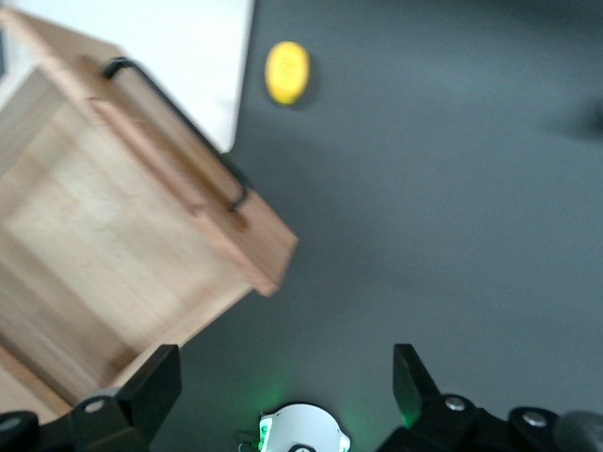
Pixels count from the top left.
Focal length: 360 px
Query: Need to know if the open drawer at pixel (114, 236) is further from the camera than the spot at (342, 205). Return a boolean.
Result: false
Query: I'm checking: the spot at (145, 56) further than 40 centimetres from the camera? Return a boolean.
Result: true
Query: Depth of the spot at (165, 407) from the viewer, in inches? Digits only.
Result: 5.1
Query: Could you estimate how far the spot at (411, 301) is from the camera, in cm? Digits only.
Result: 64.1
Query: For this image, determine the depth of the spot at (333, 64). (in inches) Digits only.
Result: 21.0
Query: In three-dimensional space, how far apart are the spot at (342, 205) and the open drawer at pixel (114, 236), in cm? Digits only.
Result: 34.1
